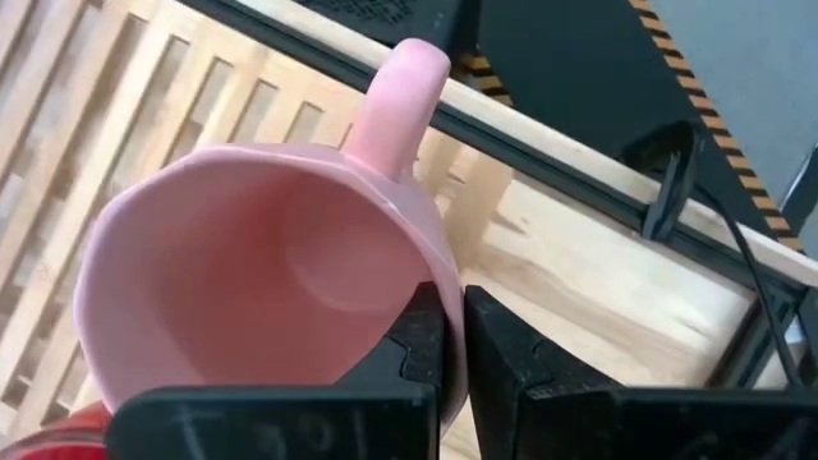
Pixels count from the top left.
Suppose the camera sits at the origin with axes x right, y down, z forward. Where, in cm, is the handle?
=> [-0.8, -2.3, 10.7]
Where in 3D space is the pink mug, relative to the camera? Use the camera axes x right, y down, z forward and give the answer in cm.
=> [-5.2, 0.6, 15.1]
